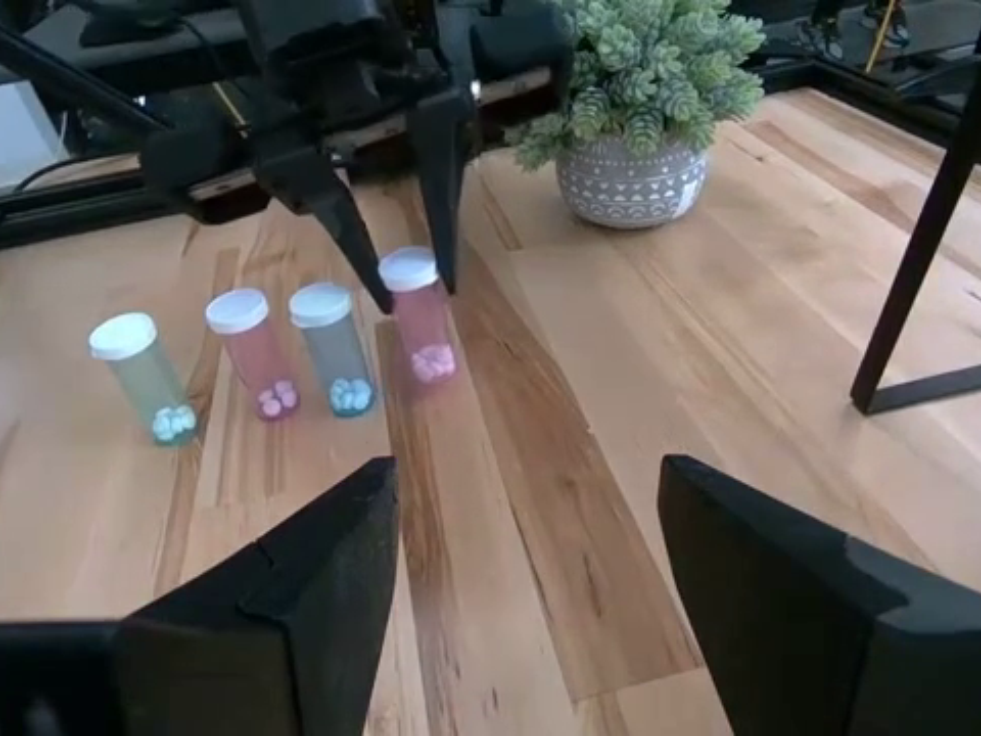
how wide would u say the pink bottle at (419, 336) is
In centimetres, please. 2.5 cm
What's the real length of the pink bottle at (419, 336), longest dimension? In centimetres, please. 6.7 cm
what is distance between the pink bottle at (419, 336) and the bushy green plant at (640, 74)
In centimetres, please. 17.7 cm
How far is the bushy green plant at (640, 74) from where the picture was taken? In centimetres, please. 33.9 cm
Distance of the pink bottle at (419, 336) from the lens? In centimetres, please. 31.1 cm
